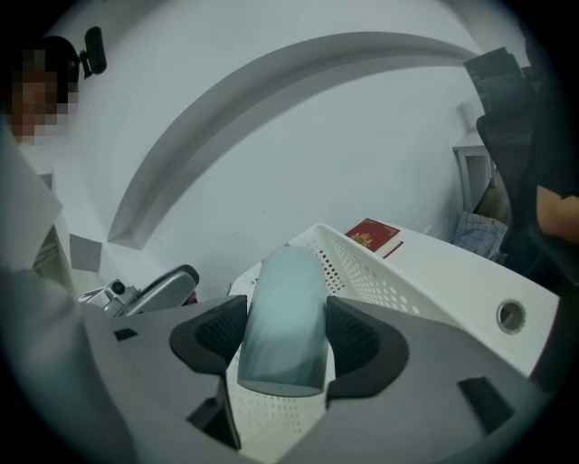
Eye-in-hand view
Roughly how far is the point at <258, 305> from the pale blue-grey cup near <285, 291> in the actual scene? Reply in plain English.

The distance separating the point at <258, 305> and the pale blue-grey cup near <285, 291> is roughly 22 millimeters.

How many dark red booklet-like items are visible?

One.

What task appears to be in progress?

The gripper appears to be moving a cylindrical object into or out of a white basket.

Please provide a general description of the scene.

A gripper with dark pads holds a pale blue-grey cylindrical object above a white perforated basket. Behind the basket are a white surface with a dark red booklet-like item on it and a plain white wall with a curved arch. Parts of other equipment are visible at the sides, and a pixelated area appears at the upper left.

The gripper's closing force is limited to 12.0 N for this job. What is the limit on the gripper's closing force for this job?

12.0 N.

